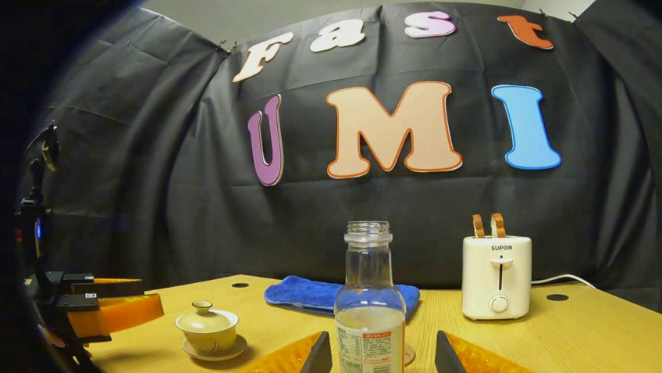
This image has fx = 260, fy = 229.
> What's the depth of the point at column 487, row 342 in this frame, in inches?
9.1 inches
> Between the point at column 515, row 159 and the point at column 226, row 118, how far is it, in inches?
42.9 inches
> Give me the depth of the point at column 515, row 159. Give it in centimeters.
50.3 centimeters
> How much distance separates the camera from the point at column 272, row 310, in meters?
0.467 meters
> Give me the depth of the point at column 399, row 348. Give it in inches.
6.0 inches
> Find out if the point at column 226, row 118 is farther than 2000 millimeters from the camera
no
